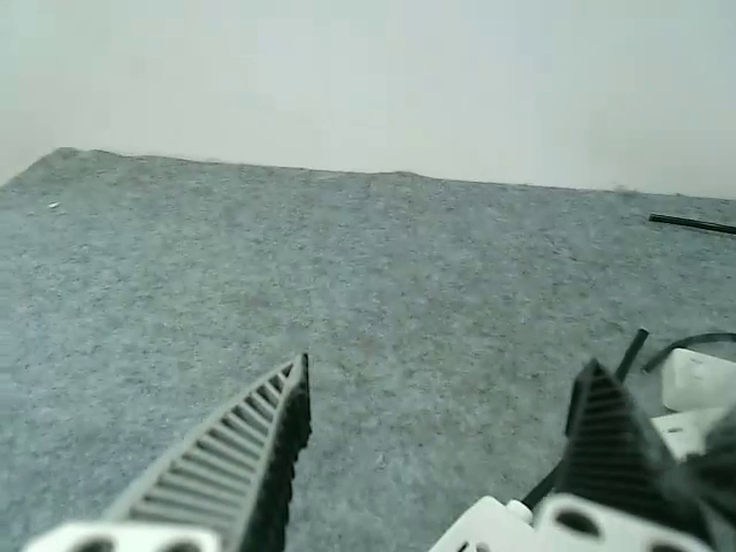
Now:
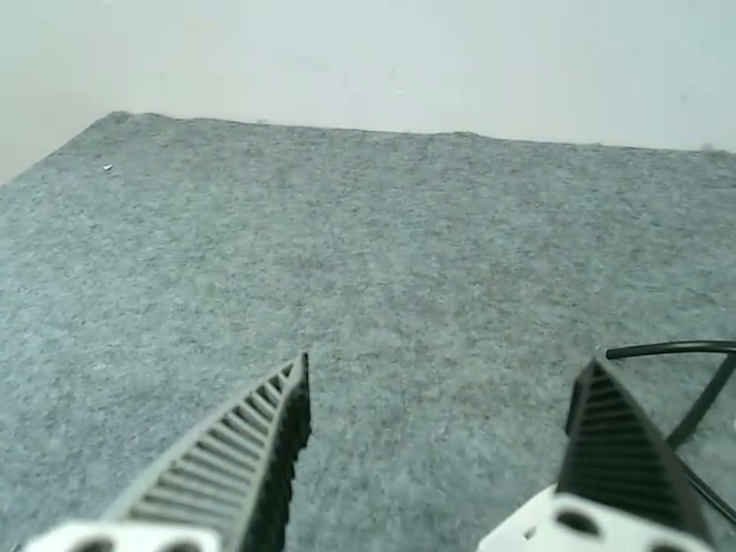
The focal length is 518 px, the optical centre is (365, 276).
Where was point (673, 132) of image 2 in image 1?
[590, 174]
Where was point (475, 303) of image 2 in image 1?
[412, 336]
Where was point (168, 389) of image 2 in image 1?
[114, 430]
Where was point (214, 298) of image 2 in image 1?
[162, 337]
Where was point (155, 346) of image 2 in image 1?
[102, 388]
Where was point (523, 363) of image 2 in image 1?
[455, 393]
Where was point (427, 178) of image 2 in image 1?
[369, 217]
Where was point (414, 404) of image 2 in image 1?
[354, 435]
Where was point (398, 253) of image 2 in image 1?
[341, 289]
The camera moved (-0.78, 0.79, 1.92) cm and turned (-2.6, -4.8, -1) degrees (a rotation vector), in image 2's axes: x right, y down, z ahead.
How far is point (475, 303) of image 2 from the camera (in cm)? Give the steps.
In image 1: (412, 336)
Lens distortion: small
With the camera's turn undone = (412, 336) rotated by (2.6, 4.8, 1) degrees = (455, 314)
Parallax in x = 455 - 475 = -20 px
Pixels from centre = 455 - 365 = 90 px
Depth = (focal length * move right - pixels from centre * move ahead) / parallax = (518 * (-0.78) - 90 * 1.92) / (-20) = (-404.04 - 172.8) / (-20) = -576.84 / (-20) = 28.8 cm
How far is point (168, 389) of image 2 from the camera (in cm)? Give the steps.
In image 1: (114, 430)
Lens distortion: small
With the camera's turn undone = (114, 430) rotated by (2.6, 4.8, 1) degrees = (166, 396)
Parallax in y = 396 - 389 = 7 px, too small to triangulate
Estimated depth ≈ 26.6 cm
